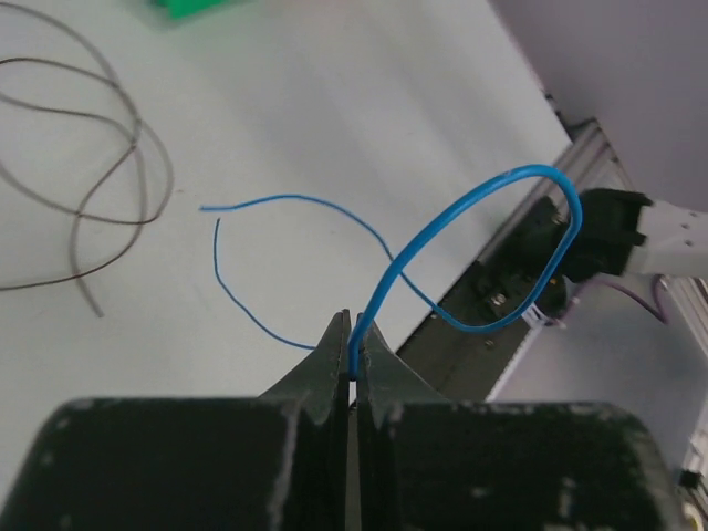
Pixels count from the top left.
Prompt: which is deeper the point at <159, 237> or the point at <346, 200>
Response: I think the point at <346, 200>.

Prompt: Depth of the point at <334, 326> from the viewer?
Response: Looks like 126mm.

Prompt: depth from camera for the point at <263, 216>
Response: I'd estimate 401mm.

Prompt: whats closer to the camera the point at <626, 381> or the point at <496, 306>
Response: The point at <496, 306> is nearer the lens.

Prompt: Say the depth of the point at <175, 138>.
Response: The camera is 371mm from the point at <175, 138>.

